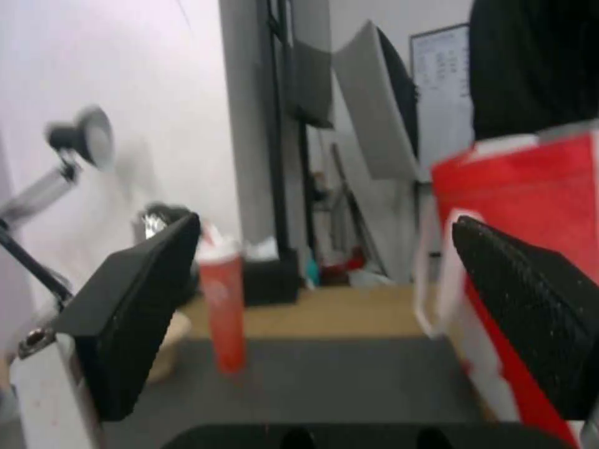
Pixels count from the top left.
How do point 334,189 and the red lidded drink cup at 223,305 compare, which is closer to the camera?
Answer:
The red lidded drink cup at 223,305.
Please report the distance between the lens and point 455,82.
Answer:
266 cm.
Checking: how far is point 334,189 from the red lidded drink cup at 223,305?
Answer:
238 cm.
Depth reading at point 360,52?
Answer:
167 cm.
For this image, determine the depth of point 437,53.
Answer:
266 cm.
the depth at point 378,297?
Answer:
82 cm.
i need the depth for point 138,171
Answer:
98 cm.
